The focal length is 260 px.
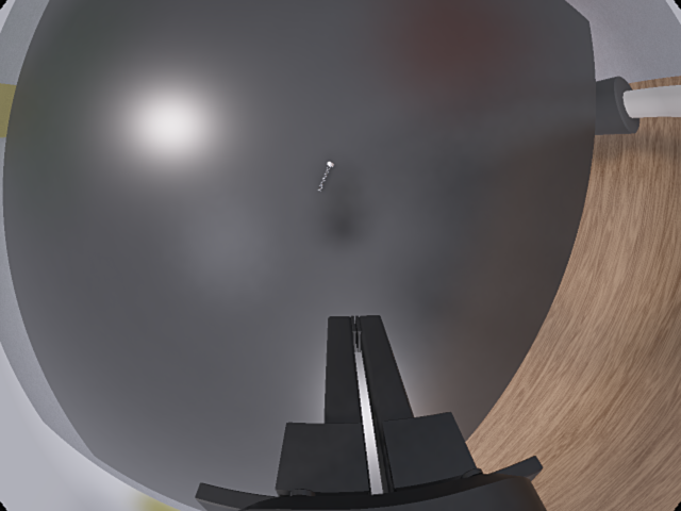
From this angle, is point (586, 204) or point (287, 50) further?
point (586, 204)

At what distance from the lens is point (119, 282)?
24.2cm

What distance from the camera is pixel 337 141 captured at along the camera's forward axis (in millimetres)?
209

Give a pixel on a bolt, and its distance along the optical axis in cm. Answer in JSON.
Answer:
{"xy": [329, 165], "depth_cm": 21.1}

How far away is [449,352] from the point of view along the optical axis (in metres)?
0.273

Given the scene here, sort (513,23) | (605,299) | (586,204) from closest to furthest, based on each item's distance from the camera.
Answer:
(513,23) < (605,299) < (586,204)

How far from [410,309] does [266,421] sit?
25.1cm

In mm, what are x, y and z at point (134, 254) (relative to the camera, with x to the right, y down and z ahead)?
(-235, -1, 233)

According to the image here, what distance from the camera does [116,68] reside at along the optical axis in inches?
6.64

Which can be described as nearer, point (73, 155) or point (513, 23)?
point (513, 23)

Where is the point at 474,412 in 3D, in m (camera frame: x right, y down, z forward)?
(0.202, 0.238, 0.310)

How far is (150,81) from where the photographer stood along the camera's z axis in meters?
0.181

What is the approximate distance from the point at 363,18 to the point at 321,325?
0.308 m

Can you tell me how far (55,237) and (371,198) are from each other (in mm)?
456

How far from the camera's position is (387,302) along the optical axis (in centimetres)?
25.2

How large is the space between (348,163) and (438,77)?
0.404 feet

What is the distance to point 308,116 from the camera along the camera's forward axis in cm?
20.2

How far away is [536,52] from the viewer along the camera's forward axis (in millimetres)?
174
